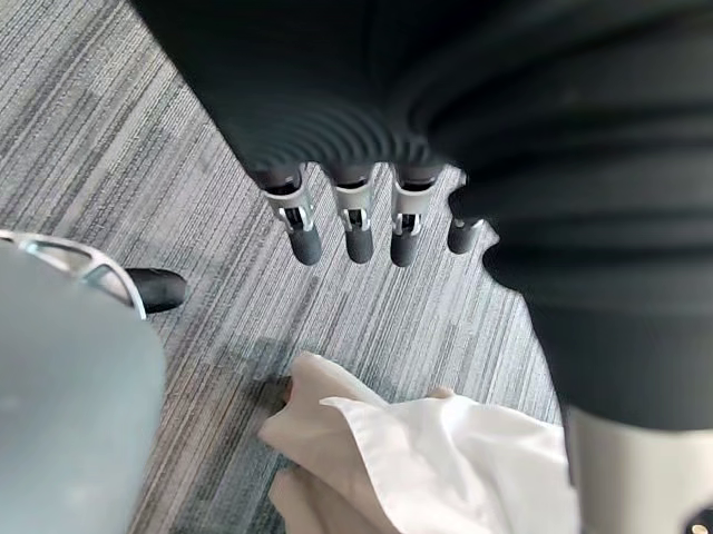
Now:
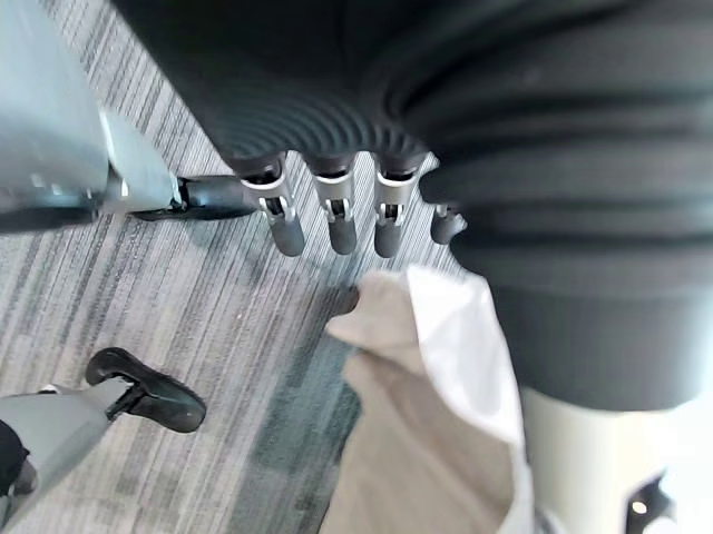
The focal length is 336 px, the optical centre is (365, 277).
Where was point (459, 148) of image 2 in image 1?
on the gripper
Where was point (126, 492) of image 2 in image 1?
out of view
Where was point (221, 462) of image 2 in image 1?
out of view
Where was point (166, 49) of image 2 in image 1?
on the gripper
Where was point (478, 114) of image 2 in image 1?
on the gripper
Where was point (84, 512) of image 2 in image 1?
out of view
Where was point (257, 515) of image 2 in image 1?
out of view
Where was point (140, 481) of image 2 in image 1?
out of view
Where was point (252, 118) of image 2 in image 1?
on the gripper
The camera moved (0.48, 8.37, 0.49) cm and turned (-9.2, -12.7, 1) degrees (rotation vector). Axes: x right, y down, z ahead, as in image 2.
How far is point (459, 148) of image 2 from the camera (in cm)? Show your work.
In image 1: it moves with the camera, so can't triangulate
Depth: about 6.1 cm
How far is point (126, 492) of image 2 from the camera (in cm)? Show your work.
In image 1: out of view, so can't triangulate
Depth: about 56.4 cm
